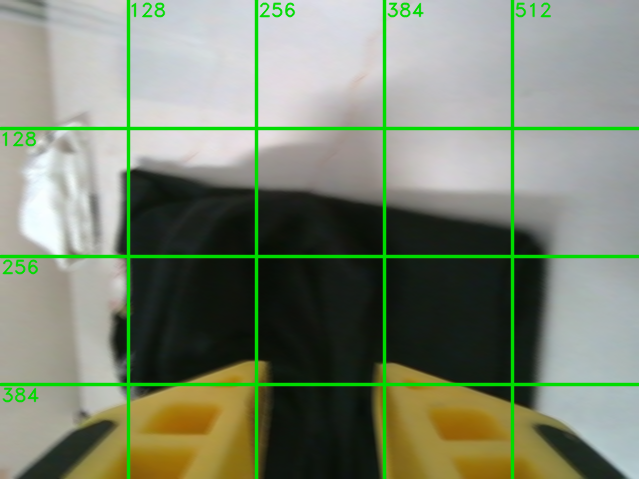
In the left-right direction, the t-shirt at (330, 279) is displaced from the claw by 0.3 centimeters to the right.
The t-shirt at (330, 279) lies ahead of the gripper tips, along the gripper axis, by 7.5 centimeters.
